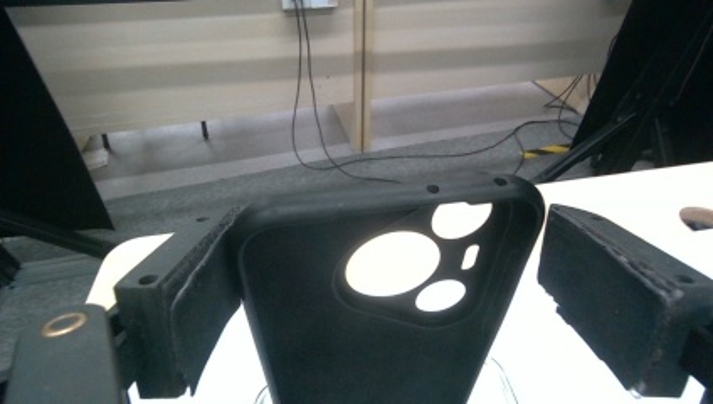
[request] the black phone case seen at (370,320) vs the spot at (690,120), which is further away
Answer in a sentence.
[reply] Between the black phone case seen at (370,320) and the spot at (690,120), the greater distance from the camera belongs to the spot at (690,120).
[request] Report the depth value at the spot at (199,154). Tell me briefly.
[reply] The scene depth at the spot at (199,154) is 1.63 m.
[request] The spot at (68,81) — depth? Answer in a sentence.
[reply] Relative to the camera, the spot at (68,81) sits at a depth of 1.11 m.
